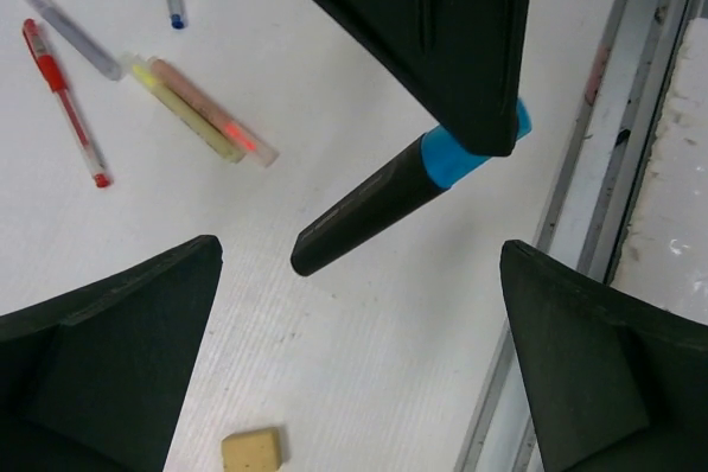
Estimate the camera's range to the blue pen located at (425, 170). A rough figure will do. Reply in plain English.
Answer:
146 mm from the camera.
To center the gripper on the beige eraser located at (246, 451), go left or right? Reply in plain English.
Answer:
left
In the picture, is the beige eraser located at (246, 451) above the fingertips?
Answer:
No.
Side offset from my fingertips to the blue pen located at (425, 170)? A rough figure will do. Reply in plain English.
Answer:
Something like 21 mm right.
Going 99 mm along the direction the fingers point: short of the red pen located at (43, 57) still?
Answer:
yes
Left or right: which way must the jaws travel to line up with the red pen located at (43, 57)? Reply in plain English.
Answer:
The red pen located at (43, 57)? left.
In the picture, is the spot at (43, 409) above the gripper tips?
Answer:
No.
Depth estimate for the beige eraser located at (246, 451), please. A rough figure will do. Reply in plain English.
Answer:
Somewhere near 273 mm.
